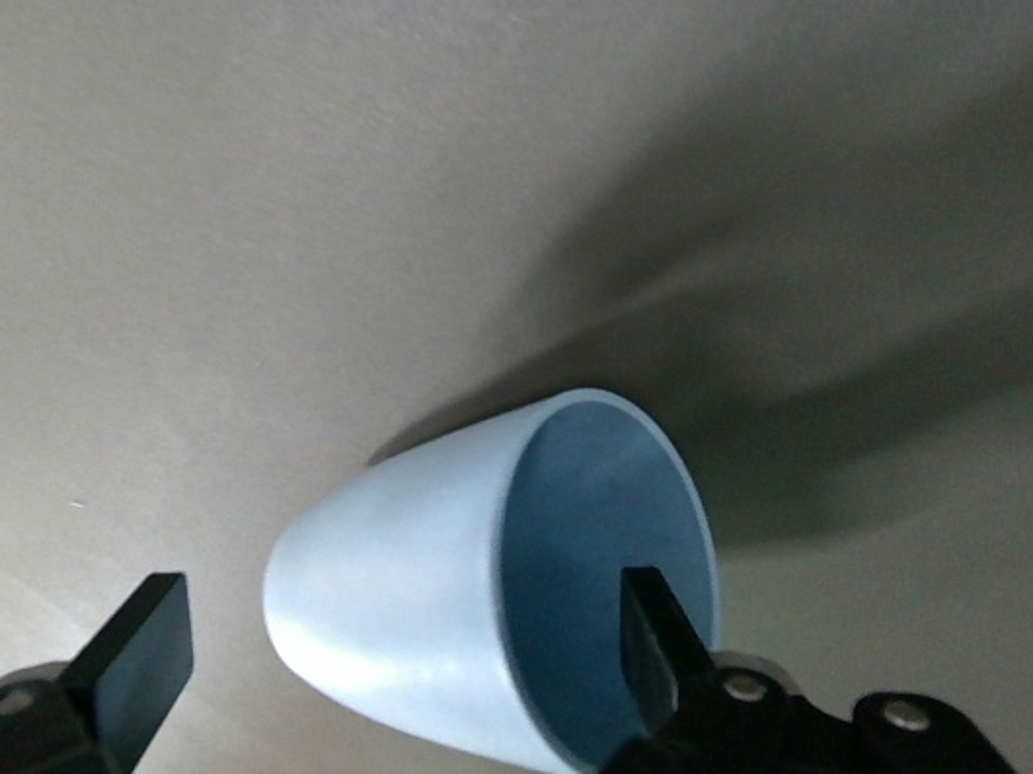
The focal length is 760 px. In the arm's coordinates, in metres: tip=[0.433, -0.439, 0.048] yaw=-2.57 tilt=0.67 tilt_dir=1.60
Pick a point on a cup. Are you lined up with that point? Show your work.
Cup: at (443, 593)
Going straight down, the gripper lands at: (408, 619)
Error right in the image: about 0.012 m
Error up in the image: about 0.024 m
Image right, in the arm's axes = (cos(yaw), sin(yaw)) = (cos(-2.57), sin(-2.57)) = (-0.841, -0.541)
Image up, in the arm's axes = (-sin(yaw), cos(yaw)) = (0.541, -0.841)
Move = error right * image right + error up * image up = 0.012 * (-0.841, -0.541) + 0.024 * (0.541, -0.841) = (0.003, -0.027) m
Target = tip + move = (0.433, -0.439) + (0.003, -0.027) = (0.436, -0.466) m
Length of the move = sqrt(0.003^2 + (-0.027)^2) = 0.027 m
Lined up (within 0.02 m)? 0.027 >= 0.02, so no
